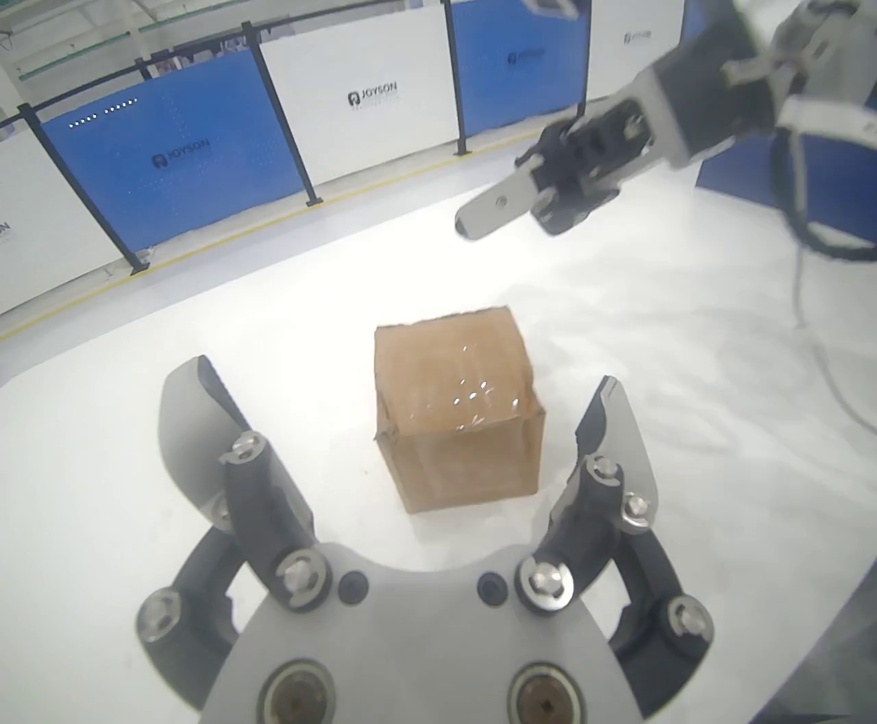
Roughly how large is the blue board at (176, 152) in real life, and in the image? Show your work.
Physical size ≈ 140.6 cm
Opposite edges: (83, 188), (275, 116)
Apparent size = √((275 − 83)² + (188 − 116)²) = 205 px
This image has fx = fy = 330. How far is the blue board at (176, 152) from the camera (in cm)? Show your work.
Depth = focal length × physical size / apparent size = 330 × 140.6 / 205 = 226.3 cm
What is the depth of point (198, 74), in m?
1.953
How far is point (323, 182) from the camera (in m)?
2.728
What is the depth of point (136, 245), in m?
2.423
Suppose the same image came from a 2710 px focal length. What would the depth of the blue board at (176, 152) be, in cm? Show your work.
Depth = focal length × physical size / apparent size = 2710 × 140.6 / 205 = 1858.7 cm
